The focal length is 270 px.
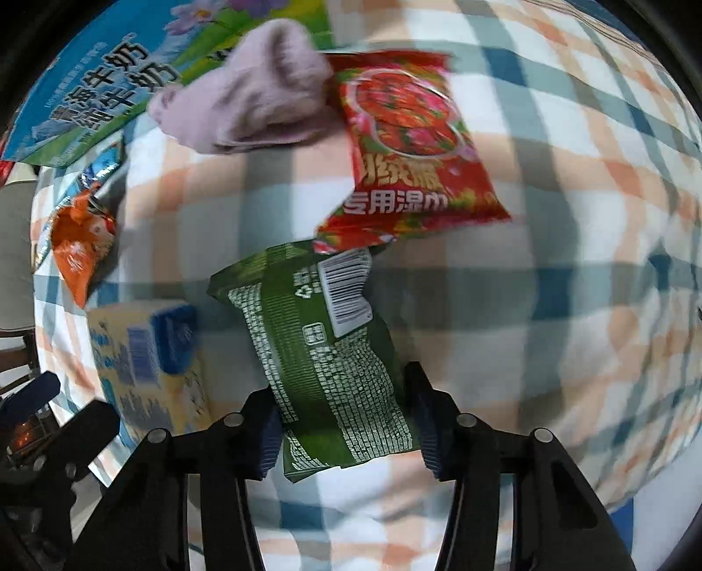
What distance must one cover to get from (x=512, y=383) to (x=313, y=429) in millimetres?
126

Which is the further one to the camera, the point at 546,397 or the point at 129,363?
the point at 546,397

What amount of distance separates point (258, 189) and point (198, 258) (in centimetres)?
6.0

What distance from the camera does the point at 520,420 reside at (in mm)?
147

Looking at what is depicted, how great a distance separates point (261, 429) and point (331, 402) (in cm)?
3.6

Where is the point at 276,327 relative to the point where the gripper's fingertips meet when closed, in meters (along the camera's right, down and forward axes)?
(-0.031, -0.025, -0.021)

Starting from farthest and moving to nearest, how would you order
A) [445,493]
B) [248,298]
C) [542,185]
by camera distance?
[445,493] > [542,185] > [248,298]

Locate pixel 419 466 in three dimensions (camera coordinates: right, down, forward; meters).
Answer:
(0.047, 0.112, 0.151)

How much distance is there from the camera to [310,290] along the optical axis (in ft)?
0.363

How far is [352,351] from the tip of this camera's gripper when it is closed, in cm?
2.2

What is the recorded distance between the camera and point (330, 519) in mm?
164

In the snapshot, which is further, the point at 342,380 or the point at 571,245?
the point at 571,245

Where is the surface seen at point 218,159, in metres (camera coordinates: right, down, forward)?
(-0.088, -0.094, 0.151)

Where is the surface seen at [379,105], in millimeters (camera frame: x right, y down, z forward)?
(16, -101, 116)

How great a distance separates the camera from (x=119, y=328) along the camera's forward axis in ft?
0.382

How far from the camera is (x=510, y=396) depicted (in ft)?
0.480

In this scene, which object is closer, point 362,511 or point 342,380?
point 342,380

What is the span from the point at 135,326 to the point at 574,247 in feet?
0.899

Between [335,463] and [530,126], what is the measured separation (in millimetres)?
236

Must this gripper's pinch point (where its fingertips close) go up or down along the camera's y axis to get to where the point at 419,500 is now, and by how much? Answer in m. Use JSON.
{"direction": "down", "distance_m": 0.114}

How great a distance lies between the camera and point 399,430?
0.376 feet

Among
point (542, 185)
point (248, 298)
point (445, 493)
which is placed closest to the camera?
point (248, 298)

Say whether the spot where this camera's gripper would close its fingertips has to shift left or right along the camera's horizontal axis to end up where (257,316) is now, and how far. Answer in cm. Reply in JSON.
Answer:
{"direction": "left", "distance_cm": 3.9}

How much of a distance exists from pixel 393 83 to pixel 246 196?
0.111 m

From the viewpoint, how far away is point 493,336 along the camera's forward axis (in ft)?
0.471

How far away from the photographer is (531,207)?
0.434 ft

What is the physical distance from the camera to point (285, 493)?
0.162 meters
